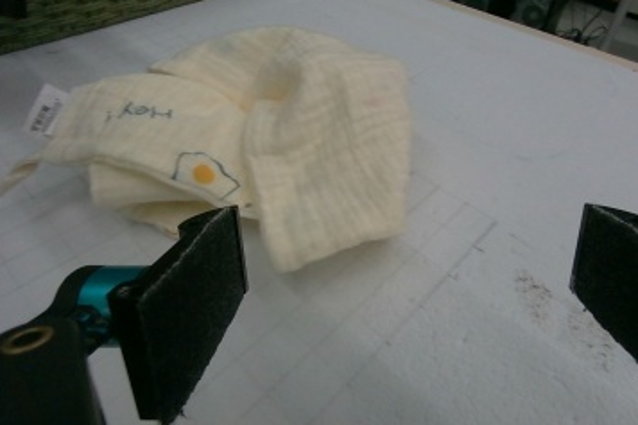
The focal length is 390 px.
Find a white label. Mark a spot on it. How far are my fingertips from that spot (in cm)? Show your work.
Where the fingertips would meet: pixel (397, 232), depth ~ 11.2 cm
White label: pixel (47, 106), depth ~ 20.6 cm
Ahead = object depth - fingertip depth = 20.6 - 11.2 = 9.4 cm
Right of the fingertips ~ -17.9 cm
Down from the fingertips ~ -6.1 cm
Distance = sqrt(ahead**2 + right**2 + down**2) = sqrt(9.4**2 + (-17.9)**2 + (-6.1)**2) = 21.1 cm
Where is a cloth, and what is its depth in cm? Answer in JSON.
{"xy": [255, 147], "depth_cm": 18.9}
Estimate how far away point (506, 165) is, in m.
0.251
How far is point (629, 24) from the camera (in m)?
2.191
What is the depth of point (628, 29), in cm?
213.5
